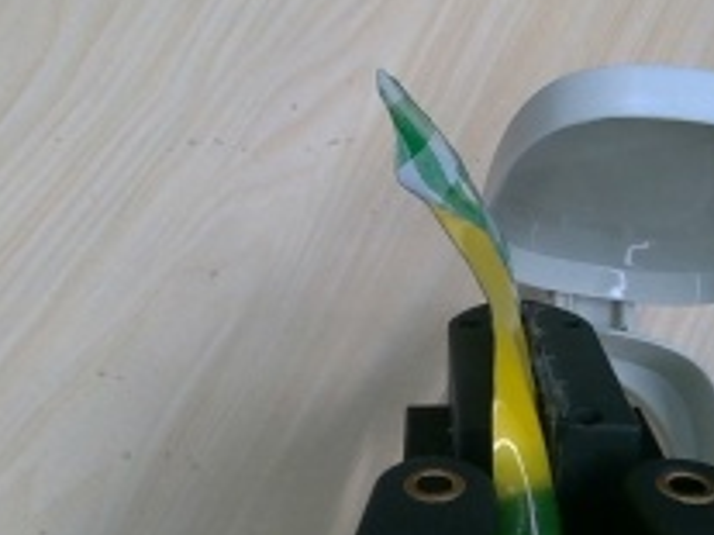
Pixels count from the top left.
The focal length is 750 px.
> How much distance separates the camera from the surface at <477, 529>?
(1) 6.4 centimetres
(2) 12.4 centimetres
(1) 6.4 centimetres
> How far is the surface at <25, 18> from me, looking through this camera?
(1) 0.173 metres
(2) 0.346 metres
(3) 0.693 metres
(2) 0.346 metres
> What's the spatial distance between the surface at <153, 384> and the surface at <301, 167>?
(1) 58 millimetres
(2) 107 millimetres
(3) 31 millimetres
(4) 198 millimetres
(2) 107 millimetres
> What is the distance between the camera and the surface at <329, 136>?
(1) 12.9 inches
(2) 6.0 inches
(1) 12.9 inches
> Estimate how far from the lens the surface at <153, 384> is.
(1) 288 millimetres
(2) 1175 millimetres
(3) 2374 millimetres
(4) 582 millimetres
(1) 288 millimetres
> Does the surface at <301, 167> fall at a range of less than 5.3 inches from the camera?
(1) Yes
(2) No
(2) No
